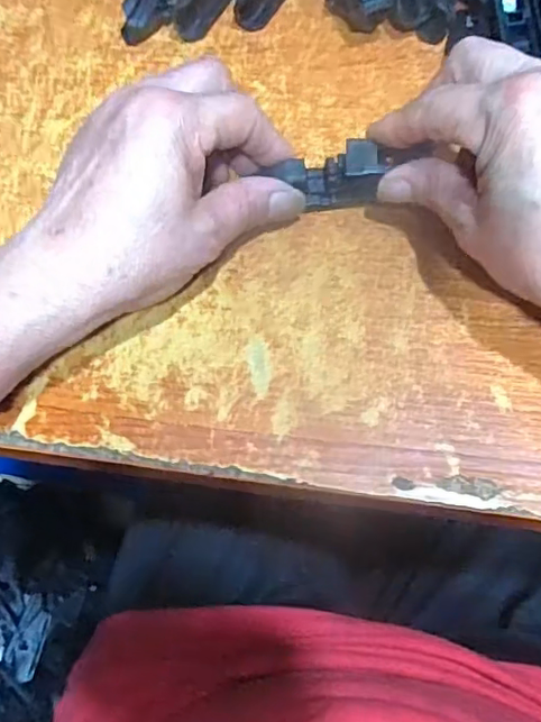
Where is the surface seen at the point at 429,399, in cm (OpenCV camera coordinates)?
(6.9, 1.7, 27.9)

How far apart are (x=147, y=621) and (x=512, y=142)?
33.0 centimetres

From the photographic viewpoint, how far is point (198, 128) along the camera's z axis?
0.26 meters

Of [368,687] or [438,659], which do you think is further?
[438,659]

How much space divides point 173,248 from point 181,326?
4.8 cm

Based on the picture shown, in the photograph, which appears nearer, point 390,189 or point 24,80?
point 390,189

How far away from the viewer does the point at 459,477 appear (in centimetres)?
26.6

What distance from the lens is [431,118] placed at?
259 mm

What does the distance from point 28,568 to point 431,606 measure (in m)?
0.52

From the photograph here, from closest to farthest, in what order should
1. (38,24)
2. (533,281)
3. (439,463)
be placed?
1. (533,281)
2. (439,463)
3. (38,24)

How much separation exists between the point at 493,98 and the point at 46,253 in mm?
174

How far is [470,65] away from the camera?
0.26 m

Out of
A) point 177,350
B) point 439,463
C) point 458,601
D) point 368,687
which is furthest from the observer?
point 458,601

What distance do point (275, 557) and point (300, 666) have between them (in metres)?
0.07

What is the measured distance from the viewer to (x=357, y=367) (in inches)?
11.29

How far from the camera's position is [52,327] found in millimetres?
247

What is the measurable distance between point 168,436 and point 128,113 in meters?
0.13

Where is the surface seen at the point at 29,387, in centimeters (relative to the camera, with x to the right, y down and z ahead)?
(-10.6, 1.2, 29.1)

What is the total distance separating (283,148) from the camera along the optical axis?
0.30 metres

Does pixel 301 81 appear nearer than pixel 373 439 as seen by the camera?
No

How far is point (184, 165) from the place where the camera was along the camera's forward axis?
0.837 ft

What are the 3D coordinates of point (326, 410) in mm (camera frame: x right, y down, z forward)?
(24, 21, 281)

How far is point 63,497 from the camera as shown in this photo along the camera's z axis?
84.6 cm
